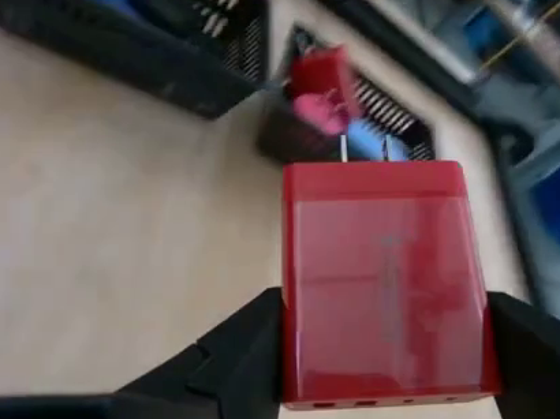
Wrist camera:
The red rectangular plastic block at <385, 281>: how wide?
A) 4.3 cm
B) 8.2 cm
A
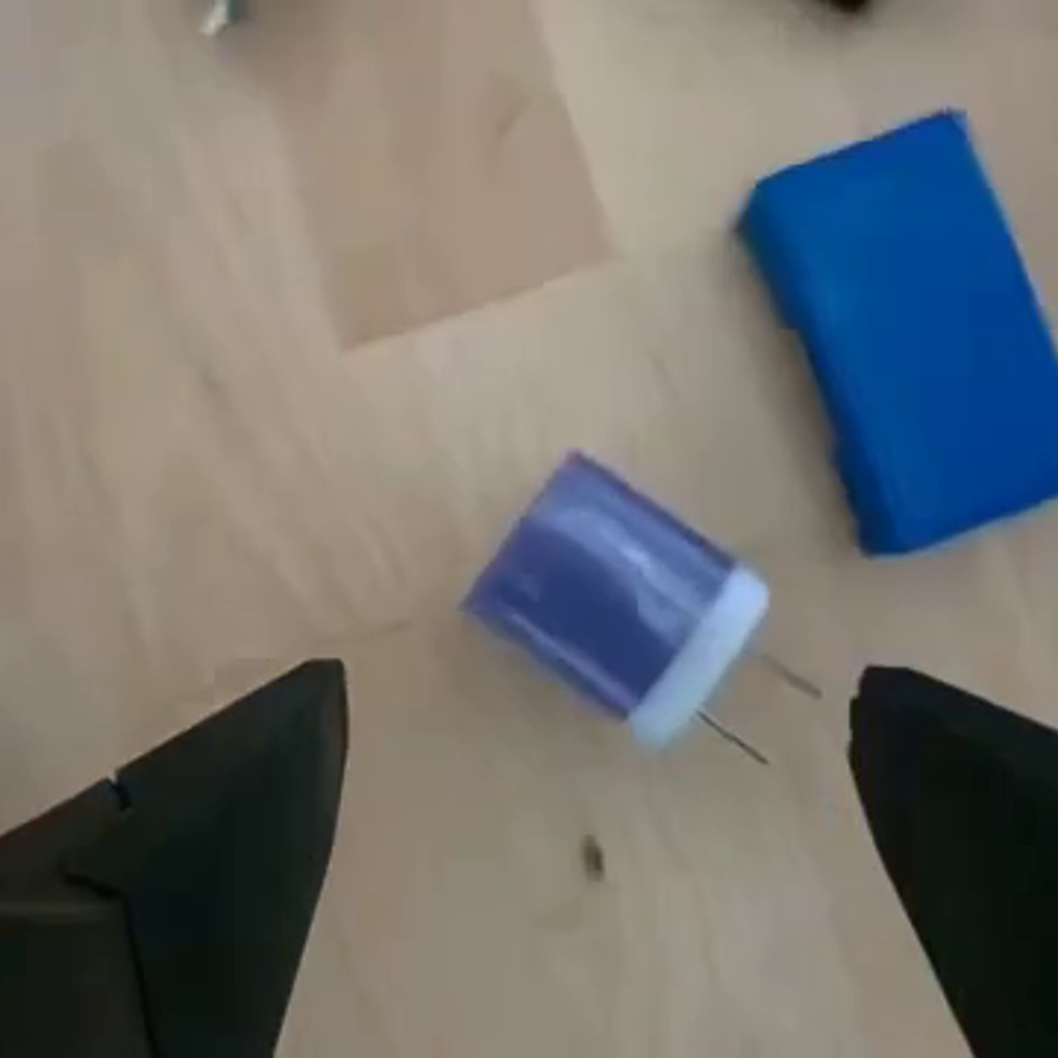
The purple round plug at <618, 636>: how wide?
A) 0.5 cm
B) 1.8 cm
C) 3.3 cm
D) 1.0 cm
C
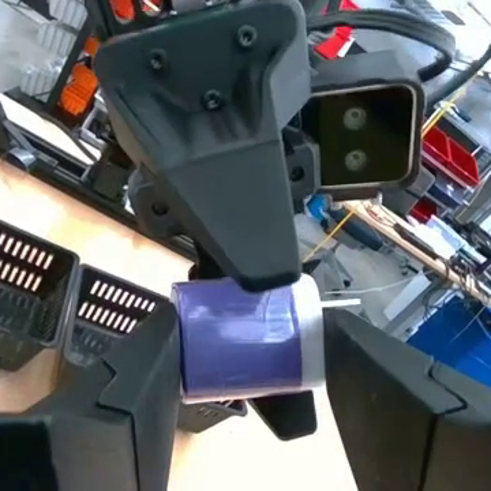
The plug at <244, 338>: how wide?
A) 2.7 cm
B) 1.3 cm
A
